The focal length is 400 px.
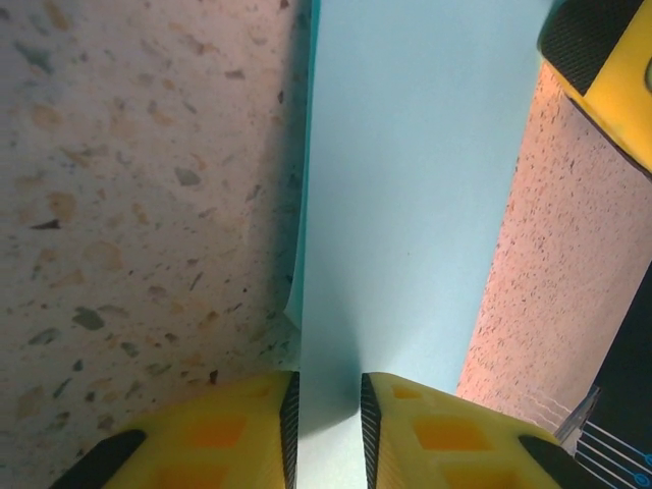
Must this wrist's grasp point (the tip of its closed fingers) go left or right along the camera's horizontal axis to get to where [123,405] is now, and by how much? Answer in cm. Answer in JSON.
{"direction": "left", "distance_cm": 3.7}

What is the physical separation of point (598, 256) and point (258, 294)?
0.918ft

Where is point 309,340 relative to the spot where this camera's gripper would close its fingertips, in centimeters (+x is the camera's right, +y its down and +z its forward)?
(-0.5, -1.2, -0.1)

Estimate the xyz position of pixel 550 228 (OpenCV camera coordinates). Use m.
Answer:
(0.106, -0.007, 0.185)

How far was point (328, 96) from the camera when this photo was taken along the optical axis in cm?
7.4

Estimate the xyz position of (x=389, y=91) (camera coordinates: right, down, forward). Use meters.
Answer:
(0.014, -0.033, 0.084)

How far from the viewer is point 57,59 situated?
0.047 meters

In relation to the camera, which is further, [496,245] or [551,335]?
[551,335]

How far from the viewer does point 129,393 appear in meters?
0.070

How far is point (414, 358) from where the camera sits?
0.135 meters

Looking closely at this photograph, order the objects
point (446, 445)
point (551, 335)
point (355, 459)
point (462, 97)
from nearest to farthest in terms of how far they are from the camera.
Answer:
point (446, 445) → point (462, 97) → point (355, 459) → point (551, 335)

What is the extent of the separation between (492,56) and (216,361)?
10.2 centimetres

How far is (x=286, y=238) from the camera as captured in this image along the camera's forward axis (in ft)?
0.266

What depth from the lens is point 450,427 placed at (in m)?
0.066

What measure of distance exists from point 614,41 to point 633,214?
243mm

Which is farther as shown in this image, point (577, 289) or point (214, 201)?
point (577, 289)

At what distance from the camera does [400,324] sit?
0.120 meters

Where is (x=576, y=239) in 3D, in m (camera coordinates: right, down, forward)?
(0.141, -0.002, 0.221)

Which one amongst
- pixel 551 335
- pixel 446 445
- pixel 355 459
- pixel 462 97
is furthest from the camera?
pixel 551 335

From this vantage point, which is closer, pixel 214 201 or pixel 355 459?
pixel 214 201

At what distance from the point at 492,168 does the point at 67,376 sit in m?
0.122

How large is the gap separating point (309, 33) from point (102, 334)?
61 mm

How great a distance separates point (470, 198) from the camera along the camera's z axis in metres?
0.123

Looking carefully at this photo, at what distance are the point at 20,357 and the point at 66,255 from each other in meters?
0.016

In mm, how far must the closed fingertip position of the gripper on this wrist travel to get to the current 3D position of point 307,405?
11

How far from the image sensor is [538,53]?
0.120m

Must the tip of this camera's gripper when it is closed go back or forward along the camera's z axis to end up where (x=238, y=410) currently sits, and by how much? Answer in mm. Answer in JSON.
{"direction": "back", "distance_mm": 23}
